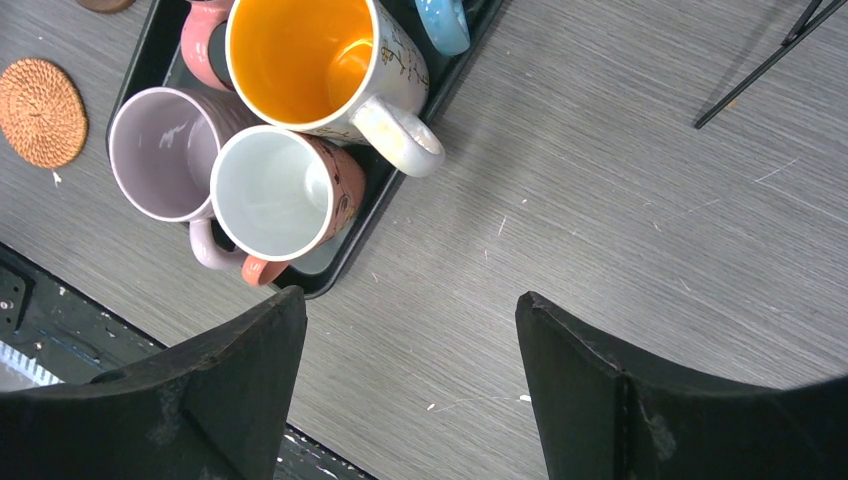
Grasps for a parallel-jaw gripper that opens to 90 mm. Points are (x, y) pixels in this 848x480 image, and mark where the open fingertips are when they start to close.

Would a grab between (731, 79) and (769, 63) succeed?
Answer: No

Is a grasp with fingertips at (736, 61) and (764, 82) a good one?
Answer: Yes

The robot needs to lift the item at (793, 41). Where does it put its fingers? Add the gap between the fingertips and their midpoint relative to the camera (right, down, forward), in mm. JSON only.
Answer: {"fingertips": [[718, 74], [752, 99]], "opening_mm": 27, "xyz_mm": [206, -103, 277]}

